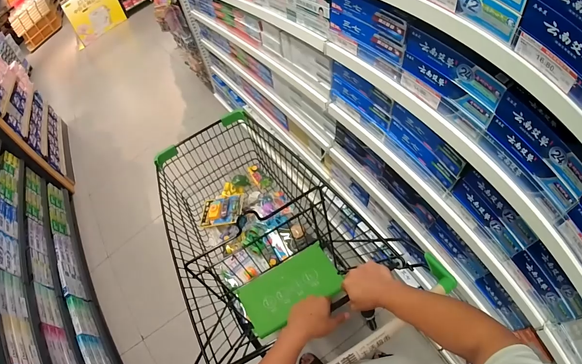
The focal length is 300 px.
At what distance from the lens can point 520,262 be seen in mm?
527

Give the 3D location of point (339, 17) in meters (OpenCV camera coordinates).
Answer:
(0.116, -0.407, 0.642)

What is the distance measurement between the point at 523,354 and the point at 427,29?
1.778 feet

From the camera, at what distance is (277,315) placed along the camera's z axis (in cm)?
69.1

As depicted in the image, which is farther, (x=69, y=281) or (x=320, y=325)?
(x=69, y=281)

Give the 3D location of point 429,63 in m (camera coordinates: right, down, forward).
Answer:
(0.272, -0.244, 0.512)

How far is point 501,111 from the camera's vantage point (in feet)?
1.391

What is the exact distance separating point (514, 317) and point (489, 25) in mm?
779

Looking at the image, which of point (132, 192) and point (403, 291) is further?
point (132, 192)

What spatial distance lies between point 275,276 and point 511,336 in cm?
59.3

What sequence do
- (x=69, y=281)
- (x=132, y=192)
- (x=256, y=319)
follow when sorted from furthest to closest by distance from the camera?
(x=132, y=192), (x=69, y=281), (x=256, y=319)

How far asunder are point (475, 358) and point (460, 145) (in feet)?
1.402

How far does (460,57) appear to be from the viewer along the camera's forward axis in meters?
0.444

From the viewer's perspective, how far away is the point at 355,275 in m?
0.539

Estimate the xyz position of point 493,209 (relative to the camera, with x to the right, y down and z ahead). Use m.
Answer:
(0.457, 0.049, 0.554)

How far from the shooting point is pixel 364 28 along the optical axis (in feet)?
1.987

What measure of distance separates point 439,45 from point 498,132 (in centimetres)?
19.6

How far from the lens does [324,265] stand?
2.470ft

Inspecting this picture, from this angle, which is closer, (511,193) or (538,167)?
(538,167)

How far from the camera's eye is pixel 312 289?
0.722 meters

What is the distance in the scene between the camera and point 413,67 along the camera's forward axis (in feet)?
1.802

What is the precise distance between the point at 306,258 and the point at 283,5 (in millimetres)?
739

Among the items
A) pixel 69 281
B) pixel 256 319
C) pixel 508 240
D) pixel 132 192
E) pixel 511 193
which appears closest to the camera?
pixel 511 193
